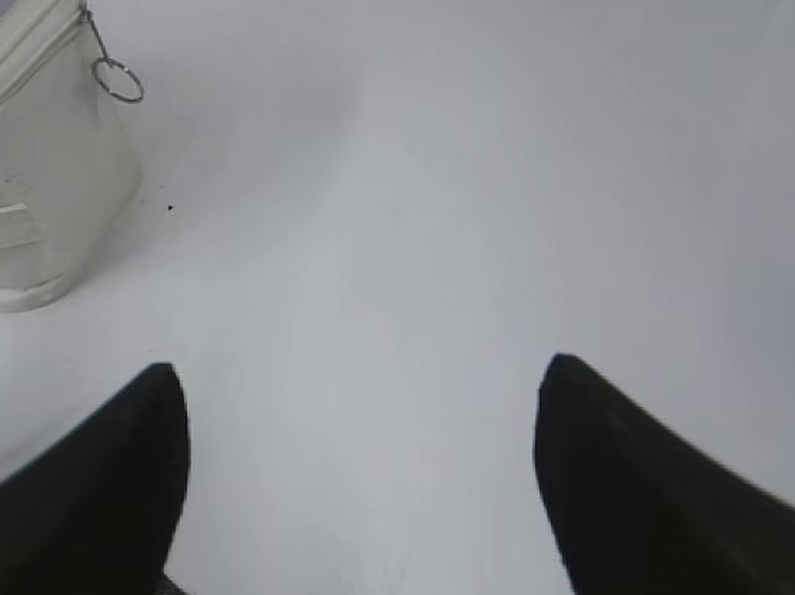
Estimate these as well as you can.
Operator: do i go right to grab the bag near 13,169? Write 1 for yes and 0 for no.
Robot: 0
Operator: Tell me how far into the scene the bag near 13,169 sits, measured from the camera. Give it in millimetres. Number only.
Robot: 321
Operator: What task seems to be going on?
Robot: Possibly handling a small bag
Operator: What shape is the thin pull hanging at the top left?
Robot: It is a round, open loop.
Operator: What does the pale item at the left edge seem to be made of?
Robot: It seems to be made of a soft fabric or leather-like material.
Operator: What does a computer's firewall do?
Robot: It filters network traffic to block unwanted connections.
